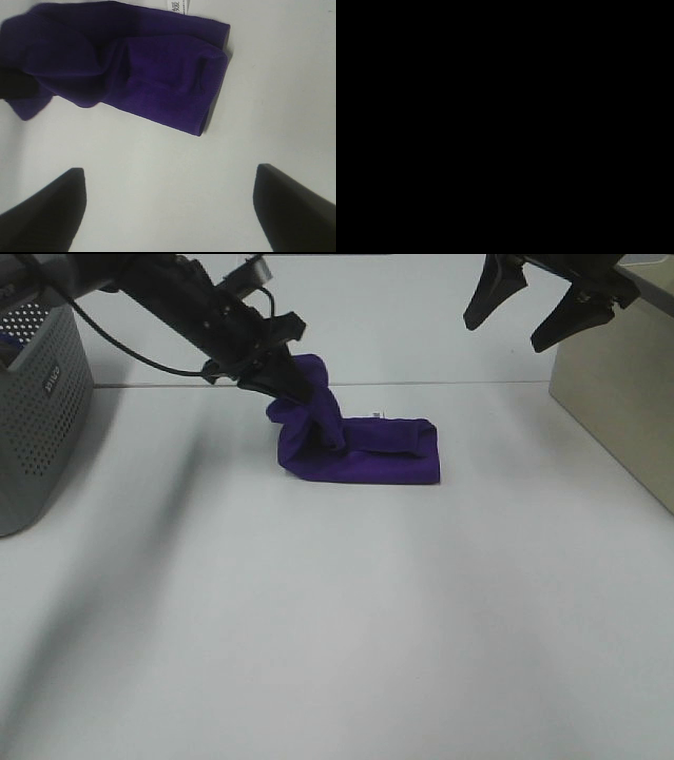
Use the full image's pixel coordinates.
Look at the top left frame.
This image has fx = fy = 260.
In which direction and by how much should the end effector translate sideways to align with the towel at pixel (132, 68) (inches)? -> left by 1.5
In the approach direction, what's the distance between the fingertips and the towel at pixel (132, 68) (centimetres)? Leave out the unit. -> 21.8
